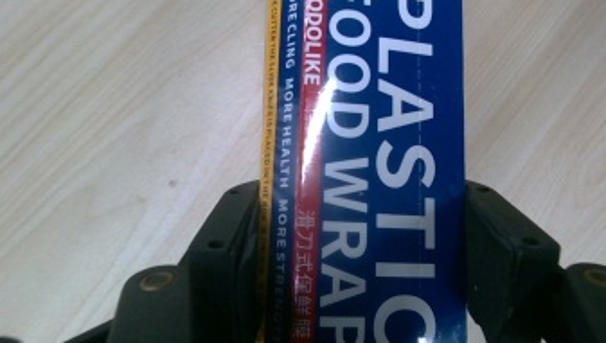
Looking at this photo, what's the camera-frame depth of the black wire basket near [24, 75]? No black wire basket in view.
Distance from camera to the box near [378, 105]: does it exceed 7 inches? No.
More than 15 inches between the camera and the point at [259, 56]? No.
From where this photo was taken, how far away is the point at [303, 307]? 3.0 inches.
